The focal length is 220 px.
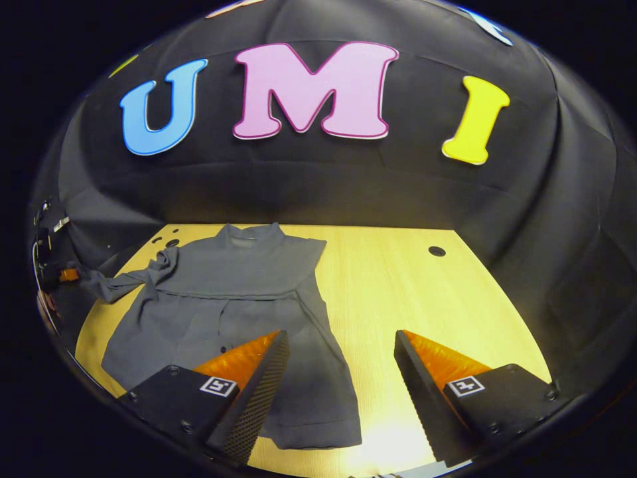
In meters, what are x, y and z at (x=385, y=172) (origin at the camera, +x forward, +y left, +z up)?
(0.511, -0.171, 0.198)

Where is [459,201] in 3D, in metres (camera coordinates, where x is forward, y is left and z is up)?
(0.548, -0.437, 0.138)

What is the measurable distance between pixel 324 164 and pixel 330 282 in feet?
1.07

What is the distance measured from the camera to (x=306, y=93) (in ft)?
1.18

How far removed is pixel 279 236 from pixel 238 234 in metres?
0.14

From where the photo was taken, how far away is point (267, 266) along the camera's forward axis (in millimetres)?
495

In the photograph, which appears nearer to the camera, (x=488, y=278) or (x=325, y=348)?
(x=325, y=348)

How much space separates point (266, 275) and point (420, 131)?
530mm

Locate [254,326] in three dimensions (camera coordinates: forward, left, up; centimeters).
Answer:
(35.1, 12.3, -18.1)

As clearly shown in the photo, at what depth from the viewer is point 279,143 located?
1.508 ft

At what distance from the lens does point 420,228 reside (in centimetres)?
65.6

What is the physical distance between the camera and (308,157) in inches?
19.26

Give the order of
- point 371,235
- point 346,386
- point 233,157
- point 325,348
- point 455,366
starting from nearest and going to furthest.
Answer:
point 455,366 < point 346,386 < point 325,348 < point 233,157 < point 371,235

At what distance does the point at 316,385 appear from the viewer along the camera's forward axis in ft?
0.81

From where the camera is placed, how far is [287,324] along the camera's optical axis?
14.08 inches

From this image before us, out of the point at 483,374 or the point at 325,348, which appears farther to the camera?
the point at 325,348

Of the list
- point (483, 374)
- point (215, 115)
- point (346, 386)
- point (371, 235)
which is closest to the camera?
point (483, 374)

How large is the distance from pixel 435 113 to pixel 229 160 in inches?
21.01

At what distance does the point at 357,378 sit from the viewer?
0.871 ft

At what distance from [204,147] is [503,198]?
36.47 inches

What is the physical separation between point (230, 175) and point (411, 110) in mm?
498

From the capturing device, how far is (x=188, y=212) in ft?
2.15

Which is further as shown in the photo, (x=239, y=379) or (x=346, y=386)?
(x=346, y=386)
